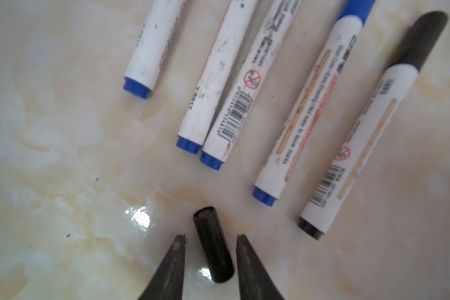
Taken left-right from the claw, the loose black pen cap is located 0.3 centimetres right.
The depth of the loose black pen cap is 9.1 centimetres.
